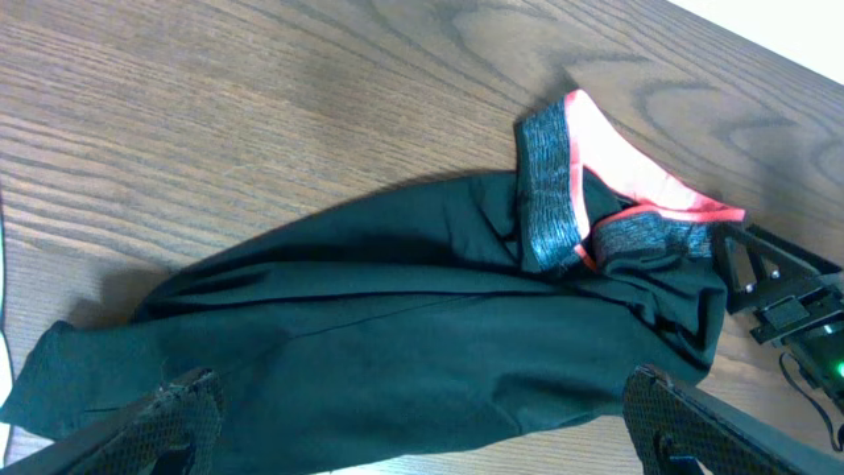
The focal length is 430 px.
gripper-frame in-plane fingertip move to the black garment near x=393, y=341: Left: 2.4 cm / down: 14.5 cm.
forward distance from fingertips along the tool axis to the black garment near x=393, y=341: 19.2 cm.
